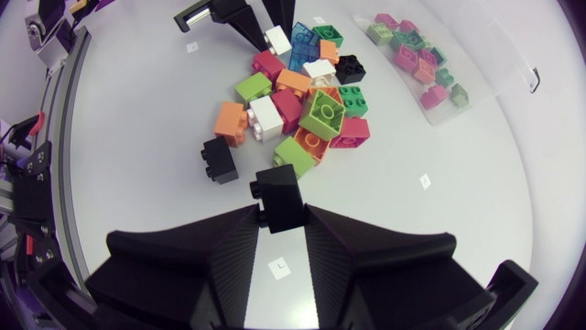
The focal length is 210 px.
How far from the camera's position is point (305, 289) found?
163 mm

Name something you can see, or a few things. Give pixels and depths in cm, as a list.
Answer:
- black brick [277, 192]: 9.7 cm

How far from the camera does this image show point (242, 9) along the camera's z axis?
0.156 m

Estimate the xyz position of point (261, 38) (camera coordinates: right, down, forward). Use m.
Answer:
(-0.024, -0.122, 0.193)

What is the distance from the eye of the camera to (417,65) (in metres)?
0.220

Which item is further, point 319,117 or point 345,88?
point 345,88

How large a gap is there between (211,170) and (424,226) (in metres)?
0.236

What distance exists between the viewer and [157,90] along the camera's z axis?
0.210 m

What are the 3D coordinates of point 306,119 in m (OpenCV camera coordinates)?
(0.017, -0.028, 0.167)

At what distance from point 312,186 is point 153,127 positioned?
0.181 meters

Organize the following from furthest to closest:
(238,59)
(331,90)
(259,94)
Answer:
(238,59)
(331,90)
(259,94)

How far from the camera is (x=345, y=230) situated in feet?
0.198

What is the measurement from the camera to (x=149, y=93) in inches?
8.17

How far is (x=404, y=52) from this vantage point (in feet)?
0.757

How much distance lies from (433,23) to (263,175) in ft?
0.827

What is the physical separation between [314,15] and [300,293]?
0.381 m

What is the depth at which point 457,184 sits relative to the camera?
218mm

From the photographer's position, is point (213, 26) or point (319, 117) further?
point (213, 26)
